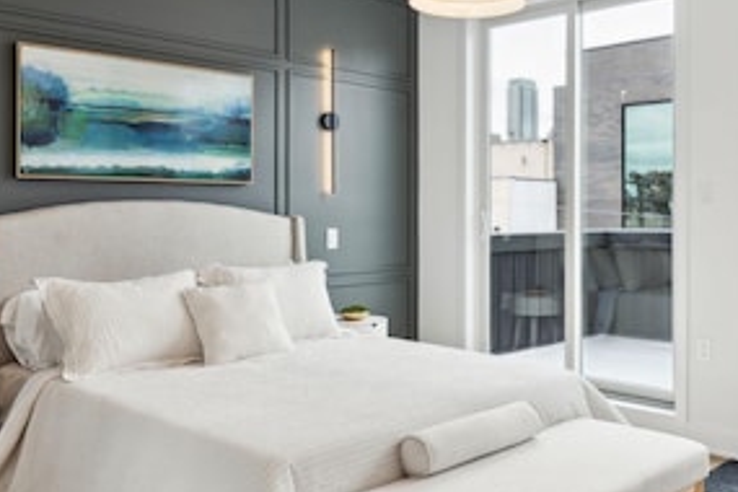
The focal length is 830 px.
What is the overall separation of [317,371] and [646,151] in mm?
2345

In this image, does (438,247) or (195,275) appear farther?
(438,247)

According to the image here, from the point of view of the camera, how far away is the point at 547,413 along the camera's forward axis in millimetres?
3036

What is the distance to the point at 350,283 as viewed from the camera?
525cm

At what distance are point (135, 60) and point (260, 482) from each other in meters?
2.64

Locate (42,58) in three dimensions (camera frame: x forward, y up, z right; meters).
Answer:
(3.97, 0.87, -1.47)

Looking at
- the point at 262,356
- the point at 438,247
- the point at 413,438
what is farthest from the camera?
the point at 438,247

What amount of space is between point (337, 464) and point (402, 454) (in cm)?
22

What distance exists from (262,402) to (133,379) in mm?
636

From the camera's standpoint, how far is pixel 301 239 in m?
4.83

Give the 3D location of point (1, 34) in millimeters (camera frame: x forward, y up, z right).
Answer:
(3870, 950, -1613)

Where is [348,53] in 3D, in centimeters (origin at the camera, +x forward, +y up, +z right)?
(517, 121, -12)

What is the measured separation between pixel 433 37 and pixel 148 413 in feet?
11.3

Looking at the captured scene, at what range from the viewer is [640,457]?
8.54 feet

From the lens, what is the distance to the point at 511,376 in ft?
10.3

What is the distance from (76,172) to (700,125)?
3070mm

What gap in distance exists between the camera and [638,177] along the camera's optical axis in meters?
4.58

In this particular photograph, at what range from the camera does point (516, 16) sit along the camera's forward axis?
16.8 feet

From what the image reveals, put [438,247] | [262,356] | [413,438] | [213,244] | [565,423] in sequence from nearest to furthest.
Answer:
1. [413,438]
2. [565,423]
3. [262,356]
4. [213,244]
5. [438,247]

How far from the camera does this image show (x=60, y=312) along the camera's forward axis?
3495 mm

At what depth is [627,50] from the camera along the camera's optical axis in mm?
4618

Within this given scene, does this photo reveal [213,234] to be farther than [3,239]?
Yes
